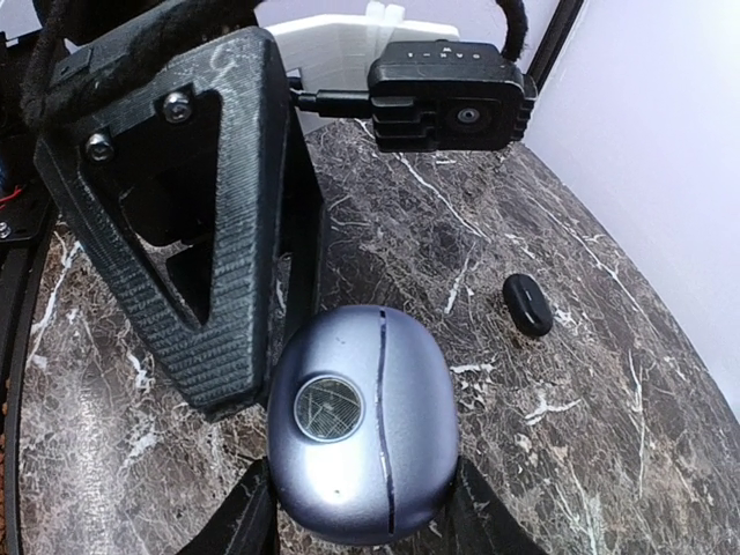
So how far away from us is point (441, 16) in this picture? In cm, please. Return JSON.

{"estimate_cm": 52.6}

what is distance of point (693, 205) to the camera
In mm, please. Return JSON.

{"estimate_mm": 419}

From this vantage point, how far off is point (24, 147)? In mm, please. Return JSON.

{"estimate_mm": 246}

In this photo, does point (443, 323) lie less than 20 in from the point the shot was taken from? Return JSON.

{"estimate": true}

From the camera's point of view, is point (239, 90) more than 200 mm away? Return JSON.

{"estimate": false}

